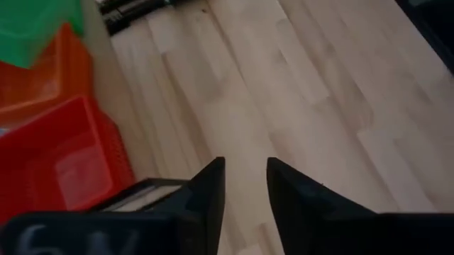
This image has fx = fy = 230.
If the camera had to face away from the orange basket near <37, 88>, which way would it rotate, right or left?
Answer: Right
Suppose the image is cut in two down the middle and only the left piece is saved. Is the part of the orange basket near <37, 88> in the saved piece?
Answer: Yes
After a quarter turn to the right, which edge would the red basket near <65, 168> be closer to, the bottom or top?
Answer: Top
